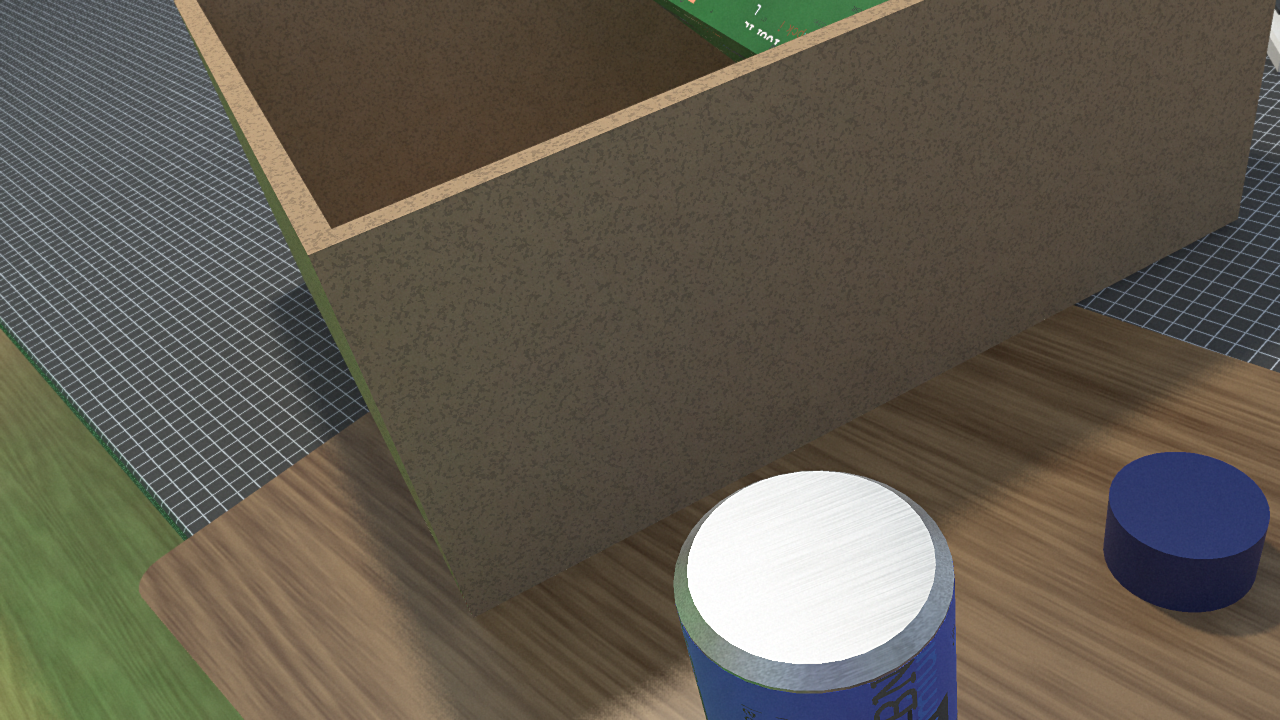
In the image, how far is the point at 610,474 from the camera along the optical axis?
41.8cm

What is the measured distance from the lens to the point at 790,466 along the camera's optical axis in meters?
0.453

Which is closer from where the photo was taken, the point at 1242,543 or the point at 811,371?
the point at 1242,543

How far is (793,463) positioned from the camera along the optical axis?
45.4 cm

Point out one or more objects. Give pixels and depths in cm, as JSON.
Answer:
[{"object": "cylinder", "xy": [1185, 531], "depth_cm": 35.8}]

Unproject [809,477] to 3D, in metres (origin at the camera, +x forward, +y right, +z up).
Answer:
(0.278, 0.043, -0.030)

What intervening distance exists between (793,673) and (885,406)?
248mm

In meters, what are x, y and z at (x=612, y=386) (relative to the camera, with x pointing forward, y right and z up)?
(0.396, -0.010, -0.010)

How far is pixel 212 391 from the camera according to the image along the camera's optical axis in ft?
1.899

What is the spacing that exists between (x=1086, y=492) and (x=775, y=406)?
0.121 metres

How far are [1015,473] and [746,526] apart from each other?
19.8cm

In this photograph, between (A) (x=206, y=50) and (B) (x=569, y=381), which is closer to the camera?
(B) (x=569, y=381)

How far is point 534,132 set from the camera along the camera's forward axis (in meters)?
0.657

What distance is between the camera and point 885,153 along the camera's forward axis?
15.75 inches

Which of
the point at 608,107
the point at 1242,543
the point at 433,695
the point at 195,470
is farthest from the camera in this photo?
the point at 608,107

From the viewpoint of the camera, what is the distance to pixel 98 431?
0.572 meters

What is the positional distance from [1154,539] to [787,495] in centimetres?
15.7

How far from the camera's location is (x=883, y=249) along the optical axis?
1.392 feet
